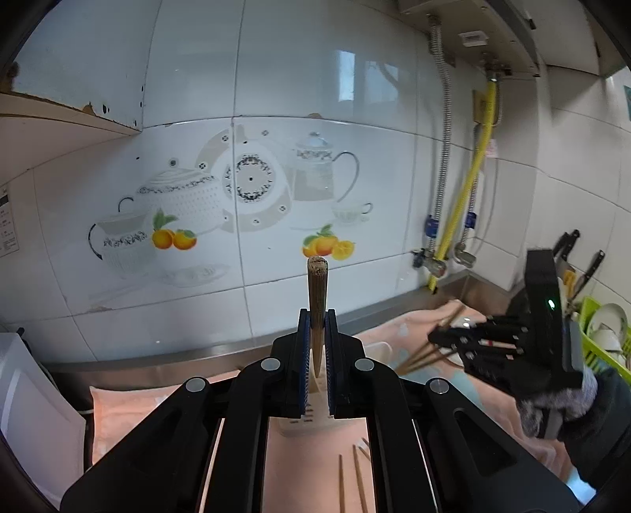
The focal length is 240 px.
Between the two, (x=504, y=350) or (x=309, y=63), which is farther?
(x=309, y=63)

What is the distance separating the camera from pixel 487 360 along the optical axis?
0.159 m

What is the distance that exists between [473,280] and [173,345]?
794 mm

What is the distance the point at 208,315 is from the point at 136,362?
17.9 cm

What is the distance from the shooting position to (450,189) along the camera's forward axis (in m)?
0.492

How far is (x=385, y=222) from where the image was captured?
1.463 feet

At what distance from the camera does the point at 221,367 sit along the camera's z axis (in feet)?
1.233

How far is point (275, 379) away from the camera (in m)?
0.071

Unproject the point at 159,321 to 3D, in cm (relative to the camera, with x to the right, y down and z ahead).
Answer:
(-25.7, 10.8, 32.2)

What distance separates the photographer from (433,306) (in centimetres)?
60.5

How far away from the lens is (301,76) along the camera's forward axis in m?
0.277

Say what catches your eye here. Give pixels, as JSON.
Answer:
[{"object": "brown chopstick", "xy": [317, 284]}, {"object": "white slotted caddy", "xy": [309, 415]}, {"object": "peach towel", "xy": [308, 465]}, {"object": "green dish rack", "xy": [603, 336]}]

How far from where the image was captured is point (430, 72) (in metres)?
0.356

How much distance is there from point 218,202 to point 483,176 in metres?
0.667

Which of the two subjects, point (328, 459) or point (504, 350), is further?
point (328, 459)

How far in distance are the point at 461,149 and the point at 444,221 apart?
18.6 cm

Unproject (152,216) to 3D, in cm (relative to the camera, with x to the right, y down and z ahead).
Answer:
(-22.1, -5.1, 26.6)

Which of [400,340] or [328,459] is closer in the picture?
[328,459]
